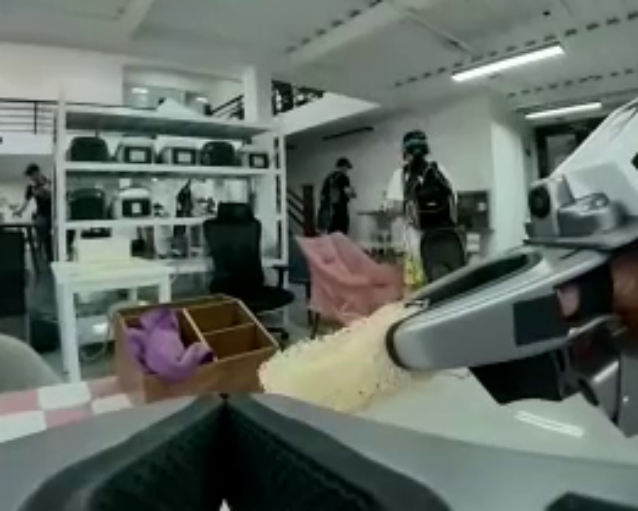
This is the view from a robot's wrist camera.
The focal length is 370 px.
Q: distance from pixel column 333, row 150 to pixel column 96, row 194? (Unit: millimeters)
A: 4814 millimeters.
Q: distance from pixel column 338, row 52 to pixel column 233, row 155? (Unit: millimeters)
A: 1903 millimeters.
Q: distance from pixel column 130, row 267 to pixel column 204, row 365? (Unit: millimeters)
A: 1734 millimeters.
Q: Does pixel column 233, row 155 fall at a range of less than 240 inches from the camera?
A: Yes.
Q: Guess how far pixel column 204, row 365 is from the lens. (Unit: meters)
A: 0.432 meters.
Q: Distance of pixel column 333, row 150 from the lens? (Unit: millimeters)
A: 6499 millimeters.
